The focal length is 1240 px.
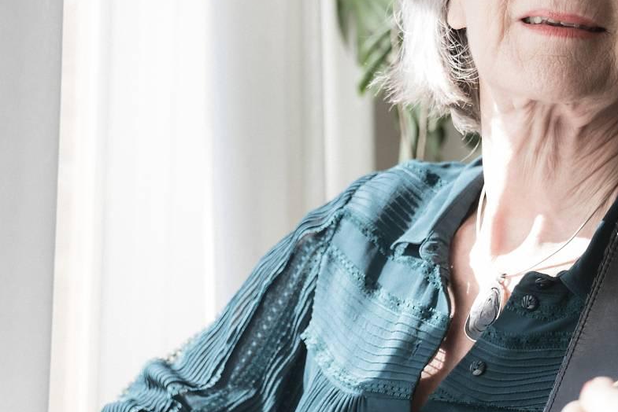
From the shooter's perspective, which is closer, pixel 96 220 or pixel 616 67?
pixel 616 67

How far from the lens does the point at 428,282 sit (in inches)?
46.9

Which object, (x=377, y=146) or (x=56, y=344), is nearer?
(x=56, y=344)

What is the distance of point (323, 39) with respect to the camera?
2122mm

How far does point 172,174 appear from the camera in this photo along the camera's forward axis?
1.71 meters

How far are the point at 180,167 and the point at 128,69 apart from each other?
0.49 ft

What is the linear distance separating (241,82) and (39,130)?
1.94ft

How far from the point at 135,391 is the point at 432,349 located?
390 mm

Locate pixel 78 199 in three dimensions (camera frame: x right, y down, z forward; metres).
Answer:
(-0.32, -0.01, 1.77)

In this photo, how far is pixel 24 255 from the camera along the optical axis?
113cm

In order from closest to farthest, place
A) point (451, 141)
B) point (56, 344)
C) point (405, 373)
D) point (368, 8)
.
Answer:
1. point (405, 373)
2. point (56, 344)
3. point (368, 8)
4. point (451, 141)

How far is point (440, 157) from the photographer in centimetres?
244

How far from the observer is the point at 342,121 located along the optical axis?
2.24 m

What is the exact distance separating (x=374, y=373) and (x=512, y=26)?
1.15 ft

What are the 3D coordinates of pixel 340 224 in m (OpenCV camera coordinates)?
(0.03, 0.02, 1.33)

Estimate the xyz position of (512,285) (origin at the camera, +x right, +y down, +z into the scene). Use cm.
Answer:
(19, 7, 115)

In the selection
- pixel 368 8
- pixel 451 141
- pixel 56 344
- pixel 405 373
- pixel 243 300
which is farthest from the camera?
pixel 451 141

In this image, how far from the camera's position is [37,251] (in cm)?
115

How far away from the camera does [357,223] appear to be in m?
1.30

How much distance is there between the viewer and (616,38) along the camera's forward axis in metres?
1.15

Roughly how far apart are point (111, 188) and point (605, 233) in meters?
0.80

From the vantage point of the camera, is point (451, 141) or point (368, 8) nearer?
point (368, 8)

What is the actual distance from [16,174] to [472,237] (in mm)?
458
